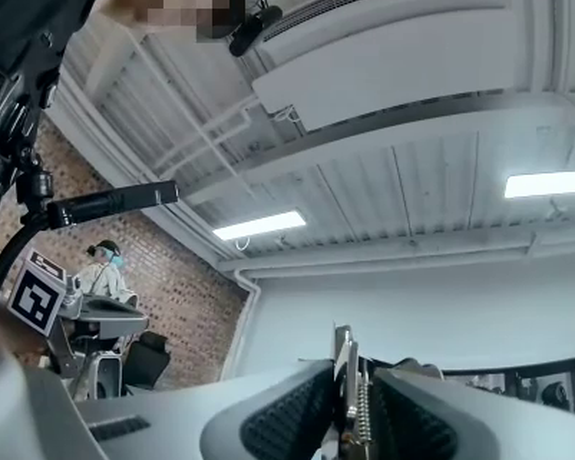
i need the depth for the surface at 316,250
approx. 261 centimetres
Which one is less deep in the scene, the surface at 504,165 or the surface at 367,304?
the surface at 504,165
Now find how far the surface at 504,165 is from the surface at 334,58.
approx. 165 centimetres
